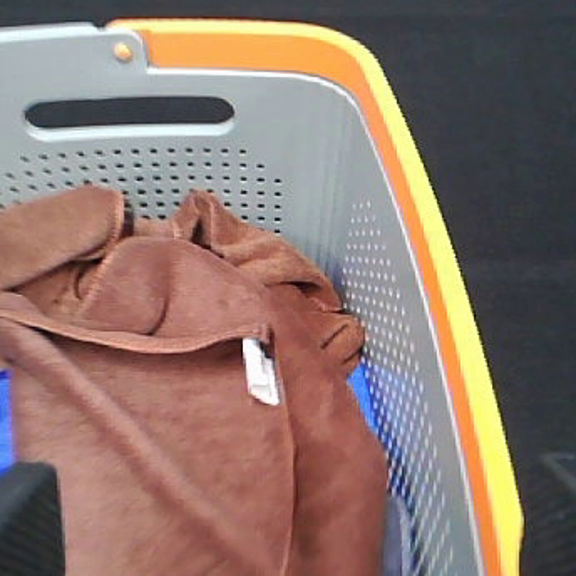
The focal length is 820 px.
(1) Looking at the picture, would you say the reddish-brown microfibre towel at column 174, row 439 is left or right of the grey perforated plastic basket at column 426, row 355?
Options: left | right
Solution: left
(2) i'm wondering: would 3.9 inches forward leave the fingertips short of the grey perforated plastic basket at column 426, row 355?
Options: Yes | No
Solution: Yes
